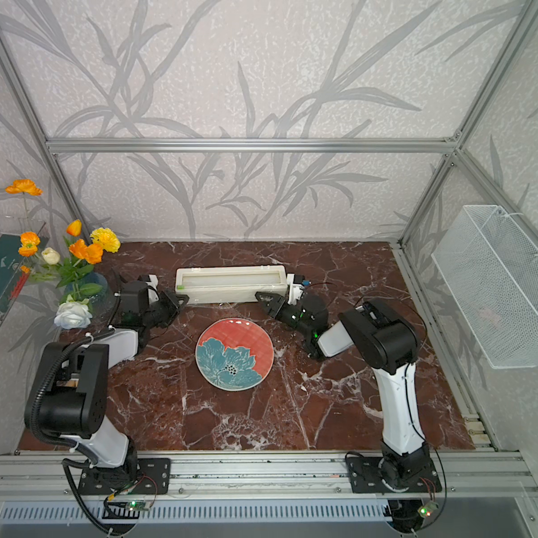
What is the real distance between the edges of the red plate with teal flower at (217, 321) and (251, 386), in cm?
20.8
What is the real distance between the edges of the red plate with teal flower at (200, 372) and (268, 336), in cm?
21.7
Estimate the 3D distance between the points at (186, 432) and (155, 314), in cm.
29.9
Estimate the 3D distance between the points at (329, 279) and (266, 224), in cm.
30.5
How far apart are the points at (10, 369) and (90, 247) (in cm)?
39.9
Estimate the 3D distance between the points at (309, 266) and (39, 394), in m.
0.911
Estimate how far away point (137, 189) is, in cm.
110.1
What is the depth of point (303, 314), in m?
0.843
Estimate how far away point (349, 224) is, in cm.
122.7
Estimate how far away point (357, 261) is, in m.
1.177
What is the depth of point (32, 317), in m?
0.935
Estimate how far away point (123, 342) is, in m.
0.640
